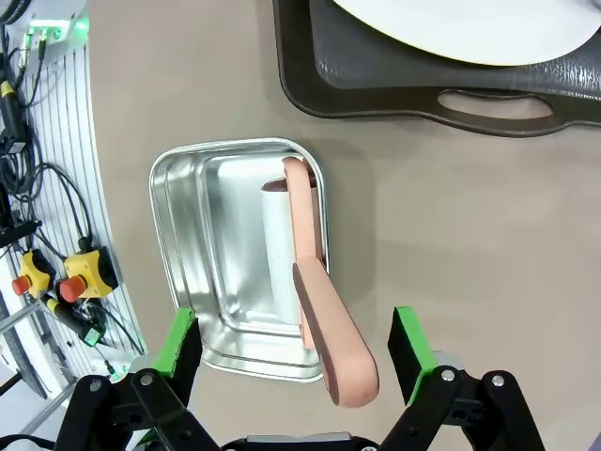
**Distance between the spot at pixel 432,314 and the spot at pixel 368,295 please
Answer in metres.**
0.057 metres

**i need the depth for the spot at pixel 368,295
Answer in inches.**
10.7 inches

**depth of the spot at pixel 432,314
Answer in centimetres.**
26.3 centimetres

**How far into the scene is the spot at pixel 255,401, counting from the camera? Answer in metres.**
0.351 metres

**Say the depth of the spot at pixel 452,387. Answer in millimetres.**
86 millimetres

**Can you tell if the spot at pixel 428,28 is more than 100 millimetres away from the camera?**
yes

